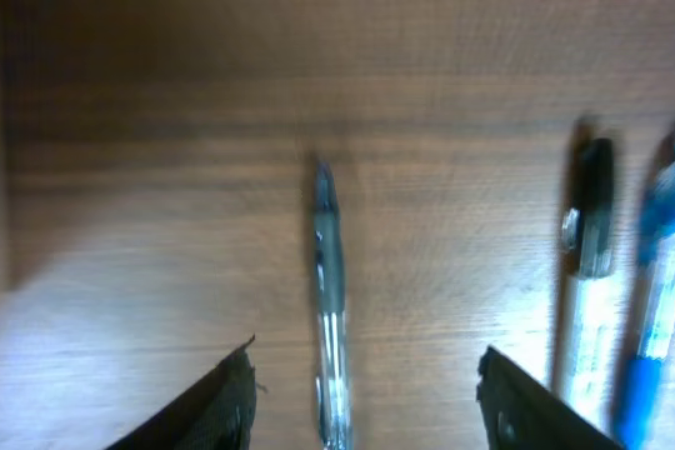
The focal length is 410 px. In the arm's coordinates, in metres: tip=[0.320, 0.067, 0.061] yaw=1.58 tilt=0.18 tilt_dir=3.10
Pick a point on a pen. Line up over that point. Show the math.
Pen: at (671, 198)
Where the gripper would land: (369, 267)
Error right in the image ≈ 0.113 m
Error up in the image ≈ 0.030 m
Image right, in the arm's axes = (cos(yaw), sin(yaw)) = (cos(1.58), sin(1.58)) = (-0.009, 1.000)
Image up, in the arm's axes = (-sin(yaw), cos(yaw)) = (-1.000, -0.009)
Move = error right × image right + error up × image up = 0.113 × (-0.009, 1.000) + 0.030 × (-1.000, -0.009) = (-0.031, 0.113) m
New position = tip + move = (0.320, 0.067) + (-0.031, 0.113) = (0.289, 0.180) m
Distance to move = √((-0.031)² + 0.113²) = 0.117 m
Already lined up (within 0.02 m)? 0.117 ≥ 0.02, so no
